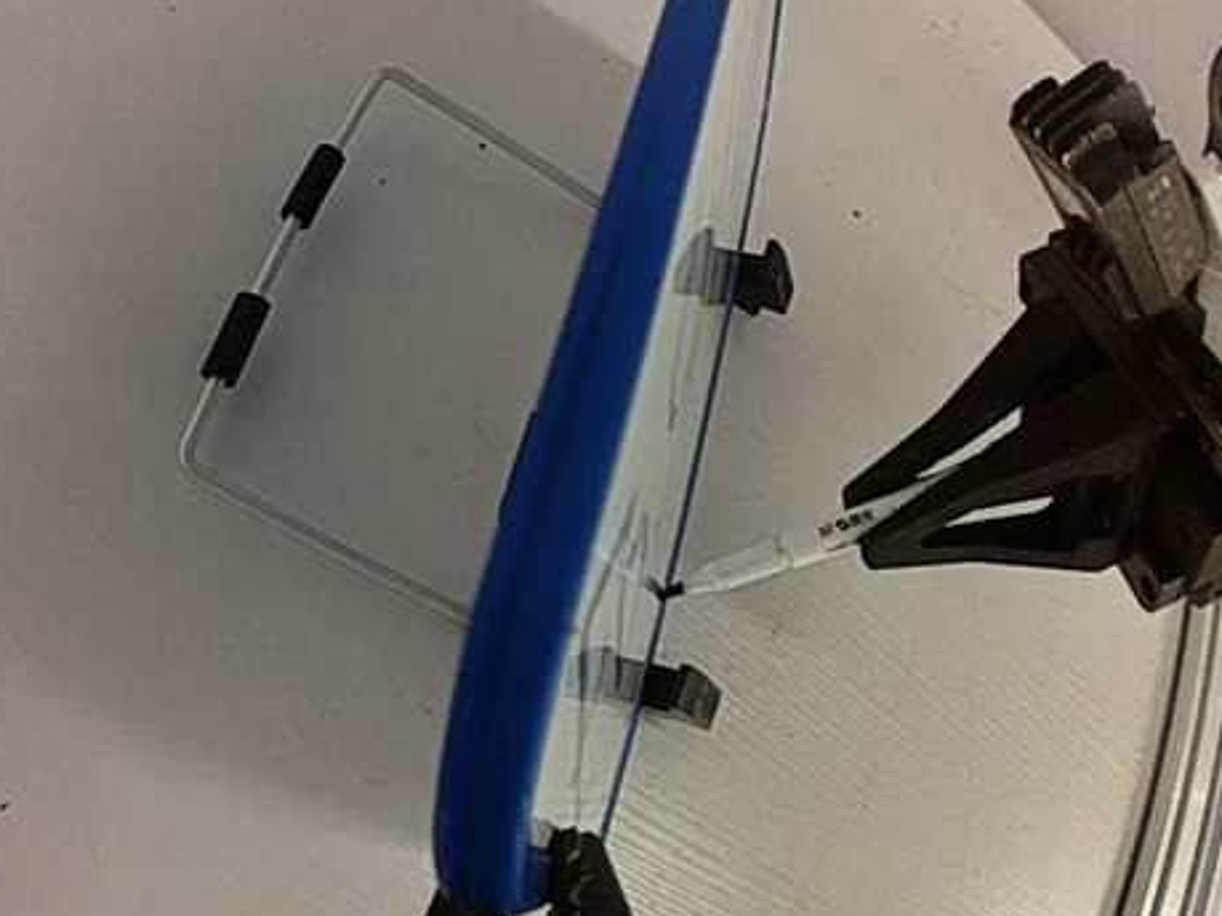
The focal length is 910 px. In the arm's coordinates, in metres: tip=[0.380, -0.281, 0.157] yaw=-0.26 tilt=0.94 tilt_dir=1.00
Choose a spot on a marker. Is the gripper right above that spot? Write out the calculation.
Marker: pixel (773, 555)
Spot straight below the gripper: (323, 817)
Error right in the picture ≈ 0.107 m
Error up in the picture ≈ 0.070 m
Picture right, in the arm's axes = (cos(yaw), sin(yaw)) = (cos(-0.26), sin(-0.26)) = (0.966, -0.257)
Picture up, in the arm's axes = (-sin(yaw), cos(yaw)) = (0.257, 0.966)
Move = error right * picture right + error up * picture up = 0.107 * (0.966, -0.257) + 0.070 * (0.257, 0.966) = (0.121, 0.040) m
New position = tip + move = (0.380, -0.281) + (0.121, 0.040) = (0.501, -0.241) m
Length of the move = sqrt(0.121^2 + 0.040^2) = 0.127 m
Lined up (within 0.02 m)? 0.127 >= 0.02, so no
